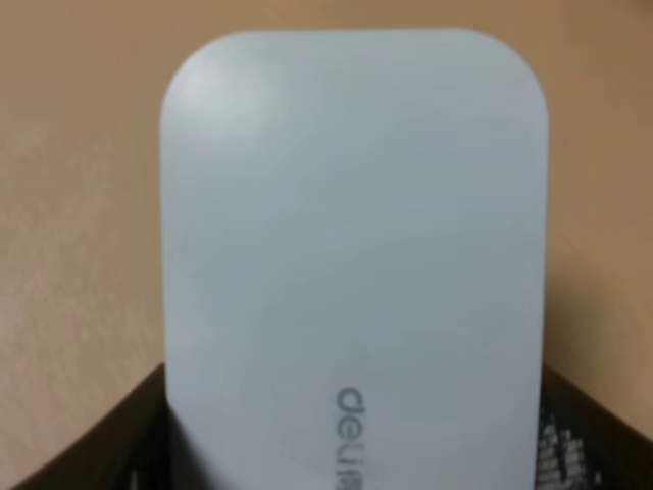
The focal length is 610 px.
Prompt: Estimate the camera's range to the spot at pixel 386,270. I need it in cm.
Response: 10.4 centimeters

Prompt: Estimate how far from the lens the case at 352,235 is. I need it in cm.
Response: 10.4 centimeters

Prompt: Looking at this photo, what's the depth of the spot at pixel 316,105, in cm?
Response: 10.1 centimeters

Prompt: Looking at this photo, what's the depth of the spot at pixel 351,19, in cm?
Response: 22.6 centimeters

Prompt: What's the distance from my viewpoint to the spot at pixel 636,97, in cm?
Response: 20.5 centimeters

Prompt: What's the camera depth reading for the spot at pixel 384,461, in cm?
Response: 10.8 centimeters

